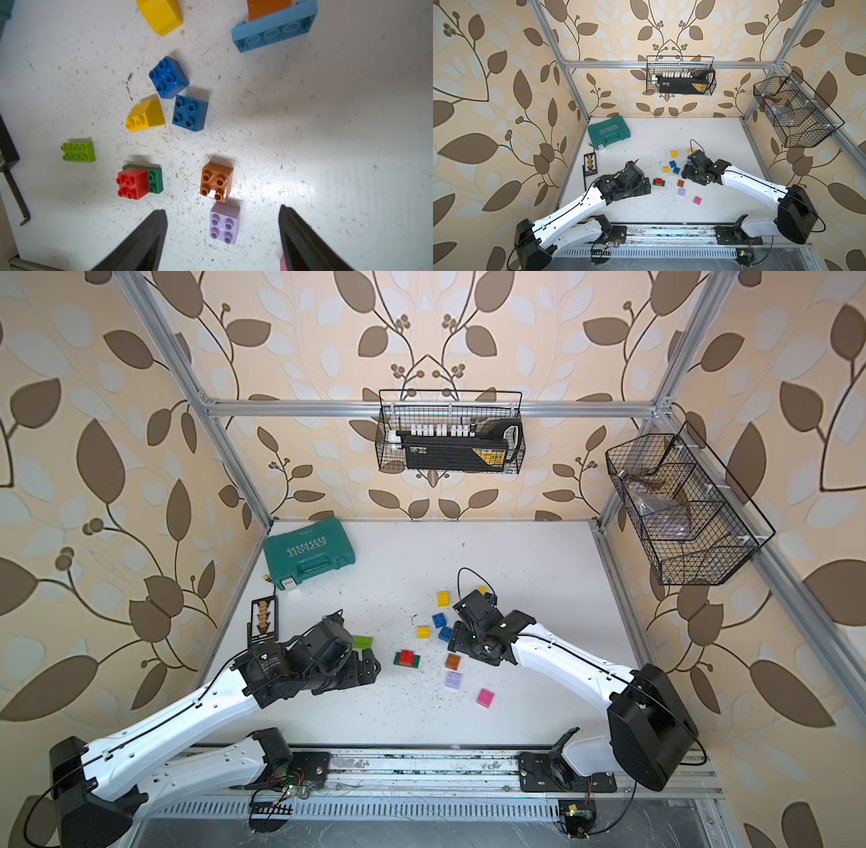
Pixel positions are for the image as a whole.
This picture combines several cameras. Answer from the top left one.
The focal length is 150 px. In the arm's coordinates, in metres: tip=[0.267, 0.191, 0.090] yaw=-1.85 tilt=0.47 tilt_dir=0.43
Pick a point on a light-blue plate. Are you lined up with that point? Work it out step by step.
Light-blue plate: pixel (274, 30)
Going straight down, the gripper lands at: (244, 171)
Offset right in the image: about 0.027 m
Offset up in the image: about 0.125 m
Image right, in the arm's axes = (cos(yaw), sin(yaw)) = (cos(-1.85), sin(-1.85)) = (-0.276, -0.961)
Image up, in the arm's axes = (-sin(yaw), cos(yaw)) = (0.961, -0.276)
Move = offset right * image right + offset up * image up = 0.027 * (-0.276, -0.961) + 0.125 * (0.961, -0.276) = (0.113, -0.060) m
Target = tip + move = (0.267, 0.191) + (0.113, -0.060) = (0.380, 0.131) m
Distance to move = sqrt(0.113^2 + (-0.060)^2) = 0.128 m
Lined up (within 0.02 m)? 0.128 >= 0.02, so no
